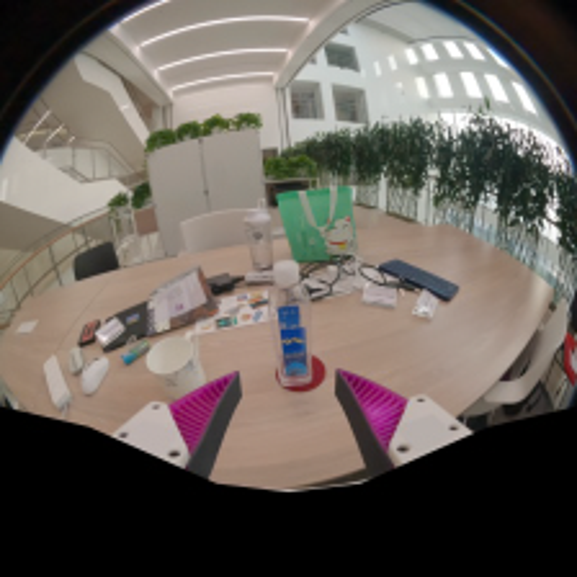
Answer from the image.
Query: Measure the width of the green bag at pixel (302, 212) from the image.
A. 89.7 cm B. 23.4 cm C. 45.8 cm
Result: B
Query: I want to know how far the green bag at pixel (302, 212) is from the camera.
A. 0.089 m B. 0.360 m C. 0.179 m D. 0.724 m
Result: D
